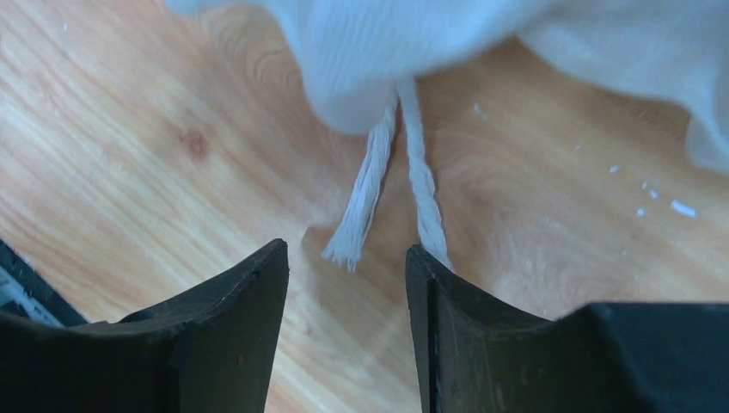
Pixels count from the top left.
What is the distance between the camera and the spot at pixel 434,138? A rough figure will do.
=> around 147 millimetres
Give me the depth of the spot at pixel 185,64. A rough figure will do.
=> around 170 millimetres
How far away from the viewer does the spot at pixel 182,219 sit? A rough figure will do.
=> around 176 millimetres
camera to the spot at pixel 94,235 distance pls
A rough figure will do.
=> around 189 millimetres
Which would the camera see as farther away: the spot at pixel 505,174 or the spot at pixel 172,176?
=> the spot at pixel 172,176
